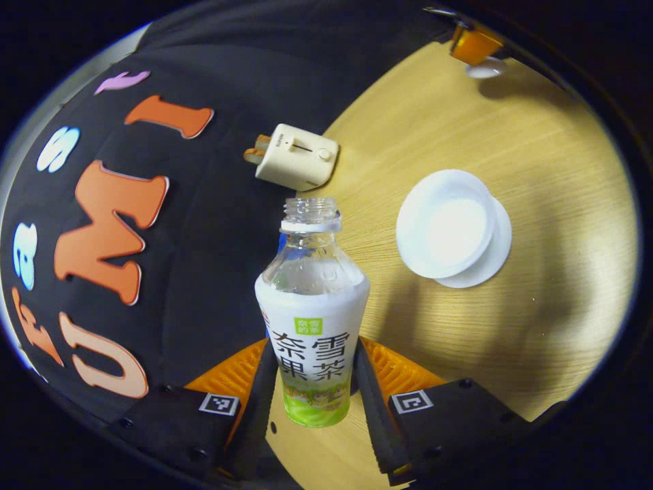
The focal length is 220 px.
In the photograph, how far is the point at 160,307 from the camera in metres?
0.415

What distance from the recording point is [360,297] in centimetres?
10.0

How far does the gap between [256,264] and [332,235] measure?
0.536 m

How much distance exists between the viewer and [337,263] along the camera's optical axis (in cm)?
10.4

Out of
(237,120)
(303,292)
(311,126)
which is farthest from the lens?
(311,126)

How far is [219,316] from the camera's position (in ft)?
1.641

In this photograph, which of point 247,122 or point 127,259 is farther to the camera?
point 247,122

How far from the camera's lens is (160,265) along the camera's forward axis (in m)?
0.440

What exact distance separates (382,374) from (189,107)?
939mm

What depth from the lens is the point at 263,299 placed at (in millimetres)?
97

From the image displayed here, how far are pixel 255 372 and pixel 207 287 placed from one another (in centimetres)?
49.4

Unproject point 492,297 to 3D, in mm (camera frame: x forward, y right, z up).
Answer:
(137, 139, -47)

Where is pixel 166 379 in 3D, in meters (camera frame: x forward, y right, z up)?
(0.357, -0.427, -0.416)

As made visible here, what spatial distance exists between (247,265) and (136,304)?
347mm

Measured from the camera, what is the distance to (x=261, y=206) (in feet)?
2.105

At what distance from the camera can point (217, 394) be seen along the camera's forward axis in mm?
68

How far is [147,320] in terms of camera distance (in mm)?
385

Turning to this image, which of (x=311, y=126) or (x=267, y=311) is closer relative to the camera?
(x=267, y=311)

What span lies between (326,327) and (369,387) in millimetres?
44

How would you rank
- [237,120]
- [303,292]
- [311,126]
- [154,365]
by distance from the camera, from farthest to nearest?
[311,126] → [237,120] → [154,365] → [303,292]

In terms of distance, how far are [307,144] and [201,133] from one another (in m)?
0.420

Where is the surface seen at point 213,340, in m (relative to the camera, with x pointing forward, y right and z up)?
(0.474, -0.298, -0.290)

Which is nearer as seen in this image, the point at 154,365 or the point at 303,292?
the point at 303,292
